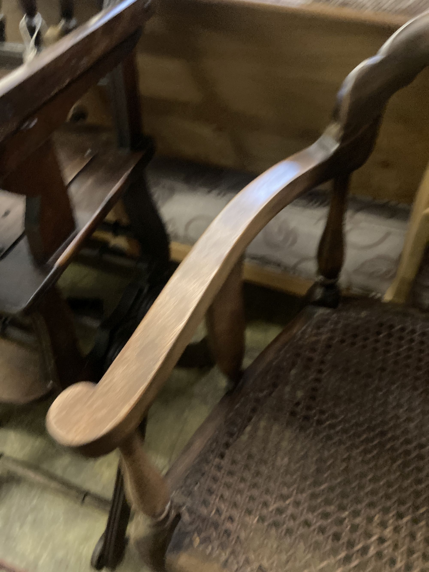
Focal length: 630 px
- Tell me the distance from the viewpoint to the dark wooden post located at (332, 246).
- 0.860 m.
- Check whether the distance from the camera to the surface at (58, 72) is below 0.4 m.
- no
